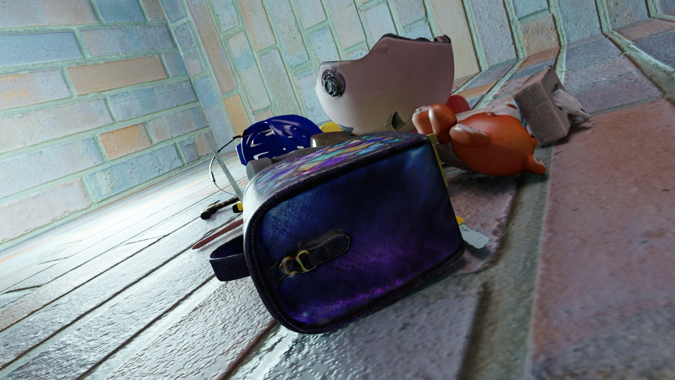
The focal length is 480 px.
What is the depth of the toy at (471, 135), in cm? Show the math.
Opposite edges: (412, 115), (545, 171)
True size ≈ 18.7 cm
Size in the image = √((545 - 412)² + (171 - 115)²) = 144 px
Distance from the camera = focal length · true size / size in the image = 480 · 18.7 / 144 = 62.3 cm
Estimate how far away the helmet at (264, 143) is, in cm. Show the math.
Opposite edges: (219, 152), (315, 124)
True size ≈ 21.1 cm
Size in the image = √((315 - 219)² + (152 - 124)²) = 100 px
Distance from the camera = focal length · true size / size in the image = 480 · 21.1 / 100 = 101.3 cm
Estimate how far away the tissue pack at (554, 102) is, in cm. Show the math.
Opposite edges: (525, 80), (566, 135)
True size ≈ 10.7 cm
Size in the image = √((566 - 525)² + (135 - 80)²) = 69 px
Distance from the camera = focal length · true size / size in the image = 480 · 10.7 / 69 = 74.4 cm
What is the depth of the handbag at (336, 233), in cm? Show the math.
Opposite edges: (217, 278), (446, 186)
True size ≈ 24.2 cm
Size in the image = √((446 - 217)² + (278 - 186)²) = 247 px
Distance from the camera = focal length · true size / size in the image = 480 · 24.2 / 247 = 47.0 cm
